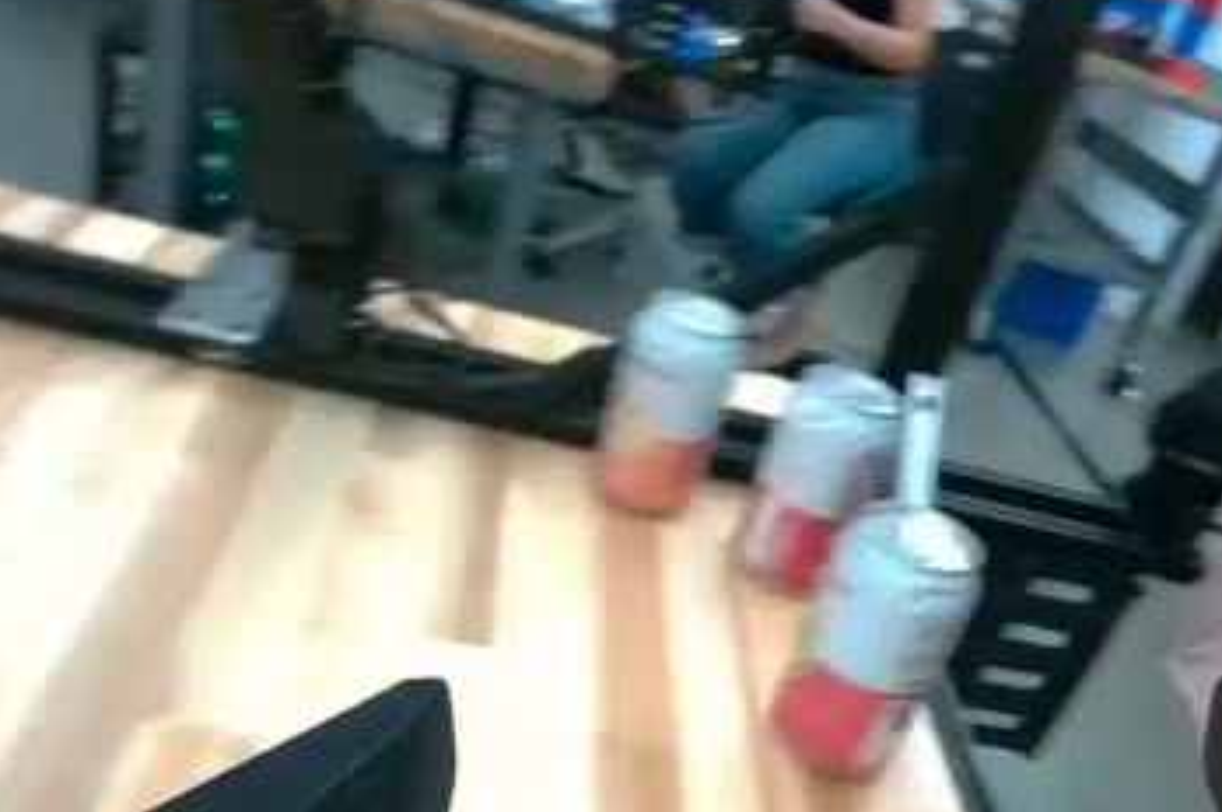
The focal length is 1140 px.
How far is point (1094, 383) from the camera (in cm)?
358.7
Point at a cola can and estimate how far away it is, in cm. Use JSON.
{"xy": [684, 351], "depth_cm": 63.3}
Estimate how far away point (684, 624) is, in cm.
61.5
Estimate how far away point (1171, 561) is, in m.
0.854
